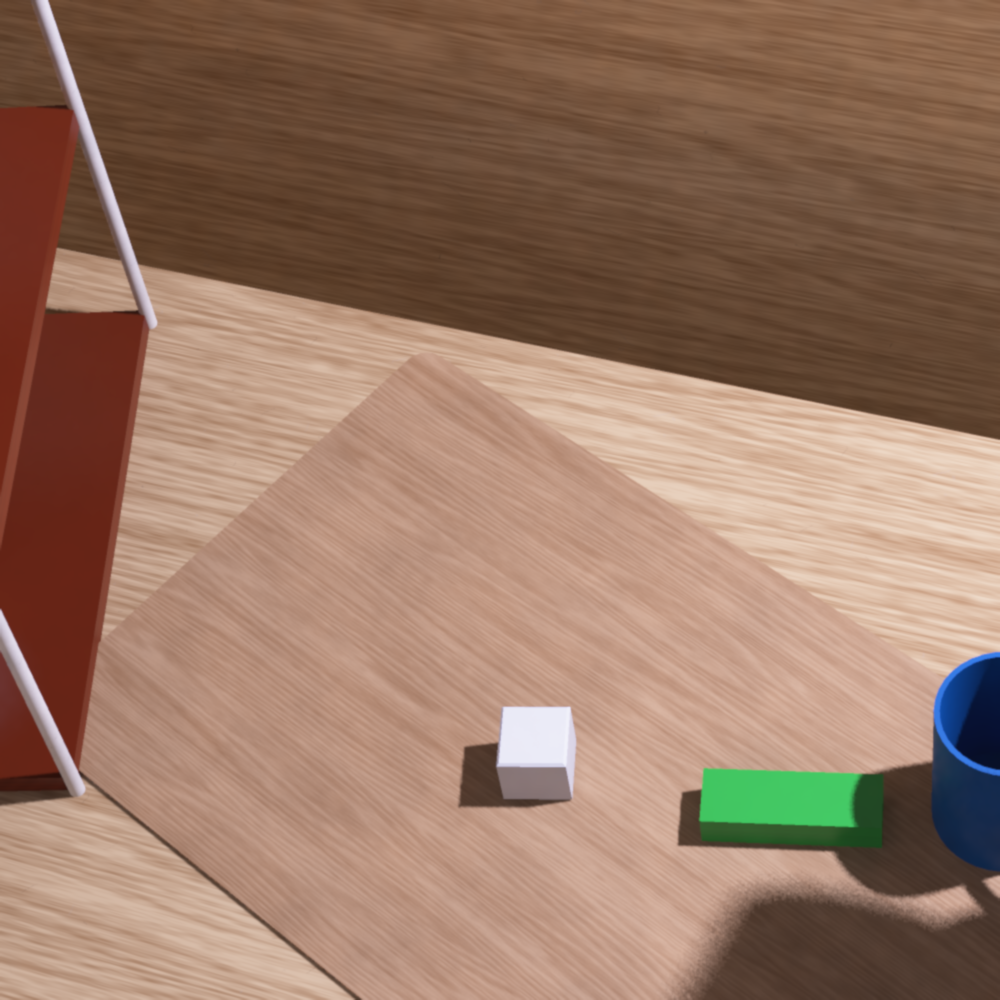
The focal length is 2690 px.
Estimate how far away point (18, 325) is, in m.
1.46
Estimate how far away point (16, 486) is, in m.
1.63
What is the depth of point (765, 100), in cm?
167.0
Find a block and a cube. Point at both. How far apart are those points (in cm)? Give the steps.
Block: pixel (792, 807), depth ~ 142.6 cm
Cube: pixel (536, 753), depth ~ 144.5 cm
Difference in the image plane ~ 13.8 cm
Depth difference = 144.5 - 142.6 = 1.9 cm
Straight-line distance = sqrt(difference in the image plane**2 + depth difference**2) = sqrt(13.8**2 + 1.9**2) = 13.9 cm
